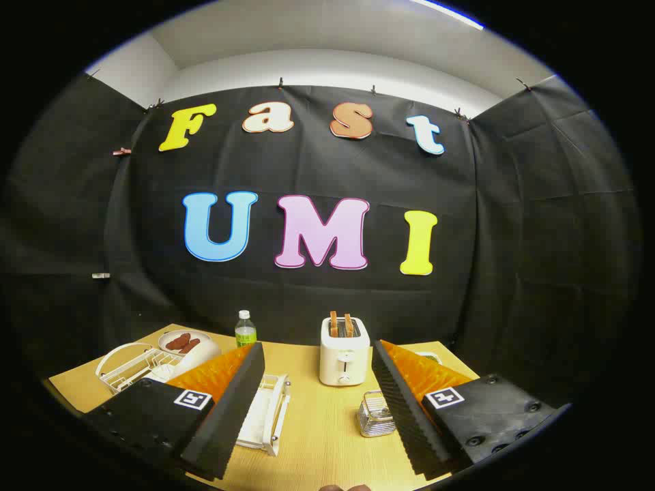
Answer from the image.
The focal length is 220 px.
the depth at the white two-slot toaster at <345, 351> (m)? Number only. 0.459
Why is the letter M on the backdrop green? The letter M is not green; it is a pinkish purple.
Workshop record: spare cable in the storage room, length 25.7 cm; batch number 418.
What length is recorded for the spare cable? 25.7 cm
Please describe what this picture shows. A fisheye view past two black and orange gripper fingers shows a wooden table holding a toaster, a bottle, racks and other items, in front of a black curtain decorated with large colourful letters.
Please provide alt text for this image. Gripper fingers reach towards a table of kitchen items before a black backdrop with colourful letters.
